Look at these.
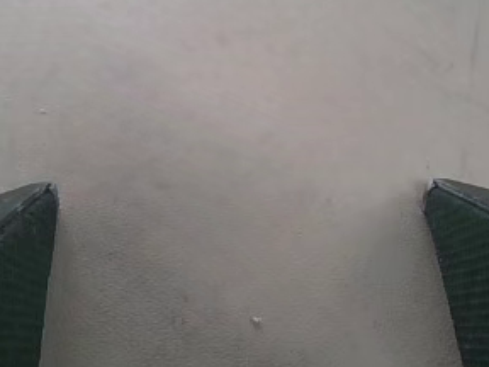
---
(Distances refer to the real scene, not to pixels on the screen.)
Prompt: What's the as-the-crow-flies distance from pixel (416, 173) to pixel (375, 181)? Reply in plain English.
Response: roughly 0.7 cm

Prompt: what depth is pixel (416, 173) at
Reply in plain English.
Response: Pixel (416, 173) sits about 11.0 cm away.

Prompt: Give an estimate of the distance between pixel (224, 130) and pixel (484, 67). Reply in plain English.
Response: I get 4.7 cm.

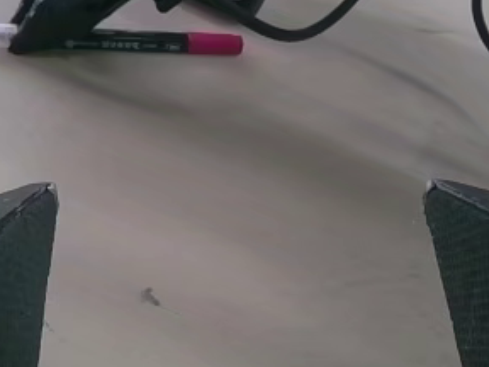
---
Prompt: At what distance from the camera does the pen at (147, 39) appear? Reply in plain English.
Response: Looks like 34.7 cm.

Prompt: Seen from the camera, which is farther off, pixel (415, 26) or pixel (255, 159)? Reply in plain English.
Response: Pixel (415, 26) is more distant.

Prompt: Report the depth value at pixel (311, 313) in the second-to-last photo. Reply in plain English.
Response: 9.8 cm from the camera.

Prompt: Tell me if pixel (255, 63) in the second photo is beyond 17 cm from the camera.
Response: Yep.

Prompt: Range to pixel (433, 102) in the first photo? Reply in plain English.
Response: Somewhere near 11.7 cm.

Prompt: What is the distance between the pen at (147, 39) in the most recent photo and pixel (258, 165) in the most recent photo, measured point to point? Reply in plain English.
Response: Close to 9.6 cm.

